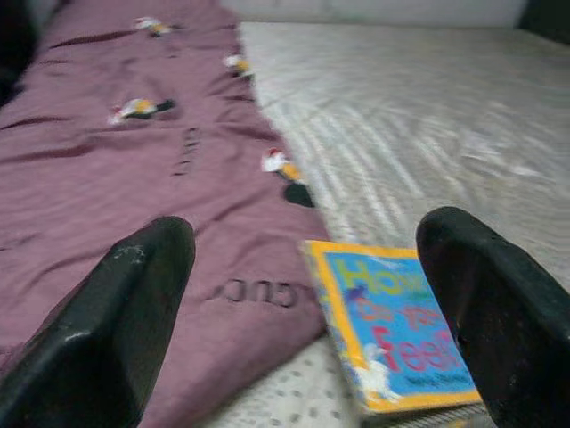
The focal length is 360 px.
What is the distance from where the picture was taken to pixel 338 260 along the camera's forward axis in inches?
15.33

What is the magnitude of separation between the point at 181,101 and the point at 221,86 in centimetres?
10.7

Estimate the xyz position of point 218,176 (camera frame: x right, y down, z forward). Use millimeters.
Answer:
(-95, -52, 502)

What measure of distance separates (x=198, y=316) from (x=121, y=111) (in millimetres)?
476

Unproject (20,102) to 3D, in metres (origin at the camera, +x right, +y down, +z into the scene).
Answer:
(-0.471, -0.196, 0.641)

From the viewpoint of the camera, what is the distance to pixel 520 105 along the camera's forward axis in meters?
0.863

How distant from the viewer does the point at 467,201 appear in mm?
546

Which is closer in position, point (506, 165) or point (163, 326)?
point (163, 326)

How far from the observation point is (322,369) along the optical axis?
1.064 ft

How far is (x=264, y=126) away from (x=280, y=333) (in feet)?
1.252

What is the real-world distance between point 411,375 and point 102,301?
29.9cm

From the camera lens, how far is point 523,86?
96.6cm

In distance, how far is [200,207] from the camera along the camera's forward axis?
0.443 meters

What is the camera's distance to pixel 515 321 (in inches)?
2.48

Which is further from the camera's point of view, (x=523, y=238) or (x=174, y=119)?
(x=174, y=119)

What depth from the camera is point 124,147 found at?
539 millimetres

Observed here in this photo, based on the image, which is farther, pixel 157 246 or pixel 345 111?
pixel 345 111

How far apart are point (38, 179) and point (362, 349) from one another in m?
0.457

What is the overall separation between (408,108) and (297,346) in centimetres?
64.0

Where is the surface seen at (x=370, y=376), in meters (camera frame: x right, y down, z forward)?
(0.066, 0.129, 0.286)

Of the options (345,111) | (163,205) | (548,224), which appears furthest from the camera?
(345,111)

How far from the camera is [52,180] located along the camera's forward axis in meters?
0.479

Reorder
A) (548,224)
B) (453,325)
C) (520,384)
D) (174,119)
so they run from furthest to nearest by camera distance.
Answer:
1. (174,119)
2. (548,224)
3. (453,325)
4. (520,384)
